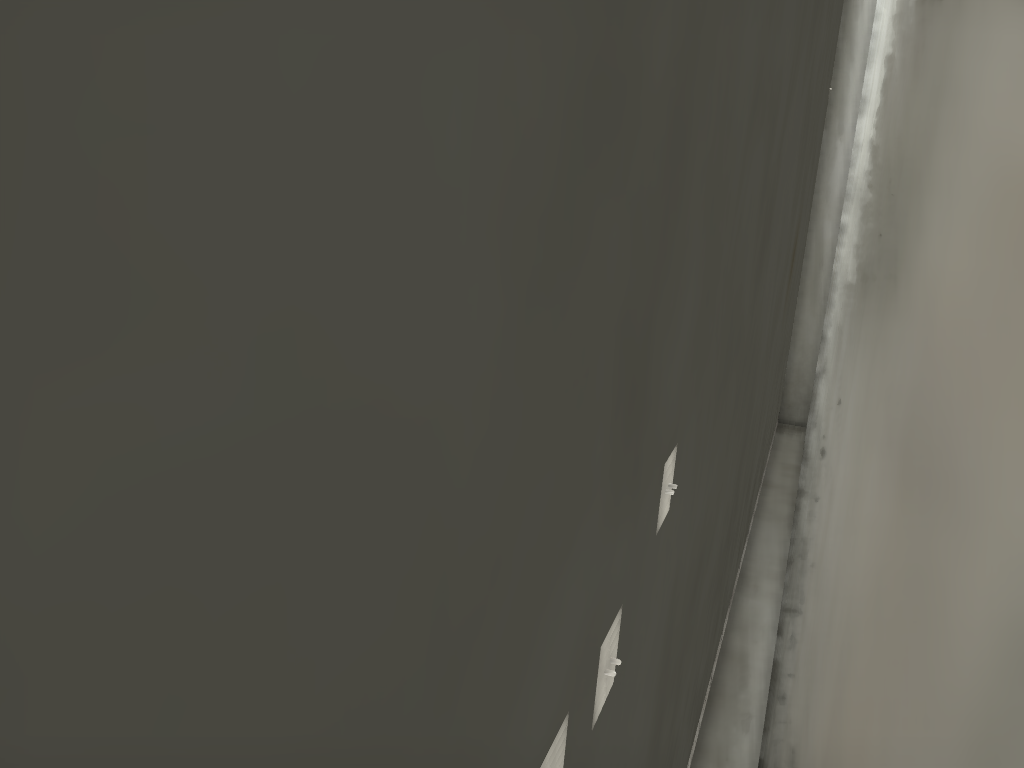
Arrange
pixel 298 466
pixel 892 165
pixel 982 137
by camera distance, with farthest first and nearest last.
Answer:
pixel 892 165 > pixel 298 466 > pixel 982 137

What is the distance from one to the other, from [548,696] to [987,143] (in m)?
0.461

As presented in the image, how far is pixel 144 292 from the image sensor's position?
177 millimetres

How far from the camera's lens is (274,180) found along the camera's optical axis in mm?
211

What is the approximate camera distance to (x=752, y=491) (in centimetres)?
314.3

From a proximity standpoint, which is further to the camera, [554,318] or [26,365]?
[554,318]

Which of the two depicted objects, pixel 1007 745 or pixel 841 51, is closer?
pixel 1007 745

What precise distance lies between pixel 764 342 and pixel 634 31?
1947mm

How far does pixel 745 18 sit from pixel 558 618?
70.9 cm

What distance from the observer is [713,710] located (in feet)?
7.815

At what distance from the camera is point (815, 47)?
2.511 metres

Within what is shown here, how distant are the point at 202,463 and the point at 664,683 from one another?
1.167 m

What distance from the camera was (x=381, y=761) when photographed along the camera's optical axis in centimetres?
32.8

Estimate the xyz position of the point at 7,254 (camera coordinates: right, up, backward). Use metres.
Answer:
(-0.080, 0.021, -0.146)

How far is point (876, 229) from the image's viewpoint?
62.3 cm

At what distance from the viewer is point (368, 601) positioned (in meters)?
0.297

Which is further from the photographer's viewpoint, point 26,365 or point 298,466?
point 298,466

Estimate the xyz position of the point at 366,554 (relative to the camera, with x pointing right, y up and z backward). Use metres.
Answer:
(-0.046, -0.054, -0.290)

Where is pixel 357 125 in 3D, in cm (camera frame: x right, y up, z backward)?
(-4.1, 6.8, -24.3)

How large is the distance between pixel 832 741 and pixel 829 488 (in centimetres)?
39.9

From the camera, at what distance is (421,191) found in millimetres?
287

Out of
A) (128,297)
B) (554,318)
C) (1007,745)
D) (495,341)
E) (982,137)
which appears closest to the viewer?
(1007,745)
